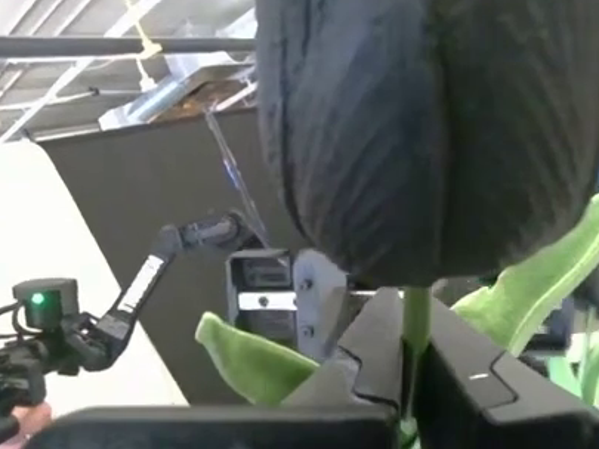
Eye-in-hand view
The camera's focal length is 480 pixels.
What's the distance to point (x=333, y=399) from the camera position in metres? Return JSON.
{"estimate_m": 0.060}

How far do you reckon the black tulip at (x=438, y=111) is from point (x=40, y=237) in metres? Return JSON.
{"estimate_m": 2.046}

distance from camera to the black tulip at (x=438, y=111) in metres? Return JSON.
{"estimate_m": 0.059}

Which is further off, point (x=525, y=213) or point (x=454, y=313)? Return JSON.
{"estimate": "point (x=454, y=313)"}

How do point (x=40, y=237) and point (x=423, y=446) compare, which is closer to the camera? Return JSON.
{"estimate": "point (x=423, y=446)"}

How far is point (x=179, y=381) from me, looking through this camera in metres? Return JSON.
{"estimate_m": 2.073}

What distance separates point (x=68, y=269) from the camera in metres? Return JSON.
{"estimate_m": 1.897}

